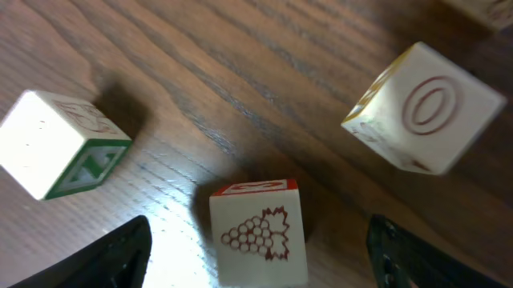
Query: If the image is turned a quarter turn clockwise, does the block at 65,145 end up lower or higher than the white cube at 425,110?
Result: higher
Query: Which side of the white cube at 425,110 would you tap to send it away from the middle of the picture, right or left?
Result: left
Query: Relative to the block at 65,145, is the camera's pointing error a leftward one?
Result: no
